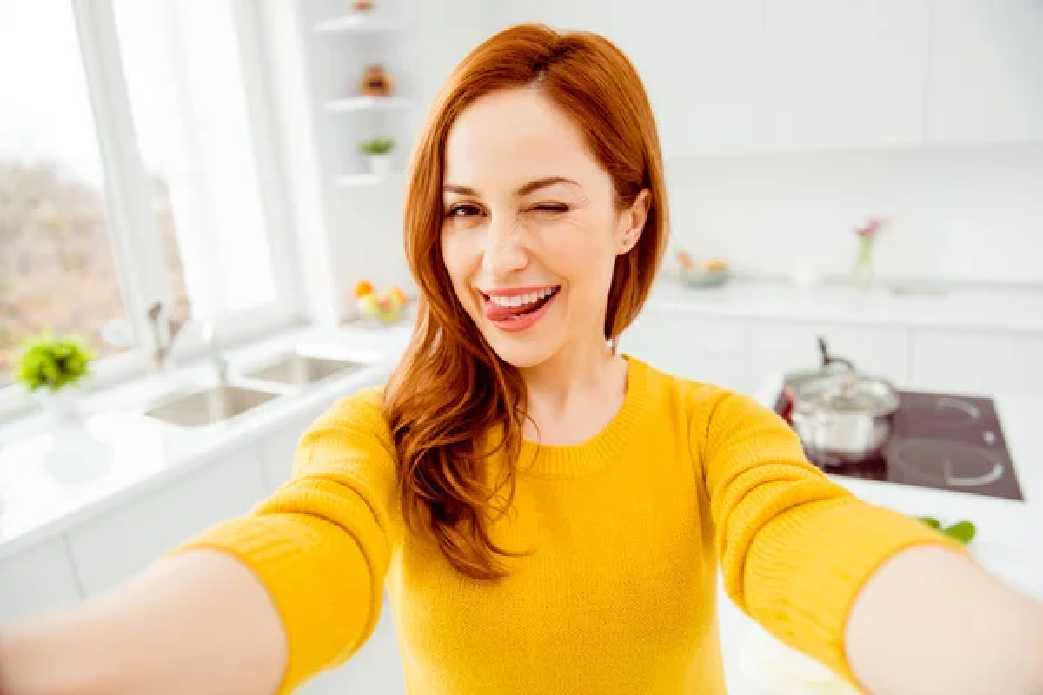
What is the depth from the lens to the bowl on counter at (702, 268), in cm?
315.4
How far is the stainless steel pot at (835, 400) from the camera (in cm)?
148.0
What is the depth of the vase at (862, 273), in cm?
293.7
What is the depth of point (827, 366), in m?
1.720
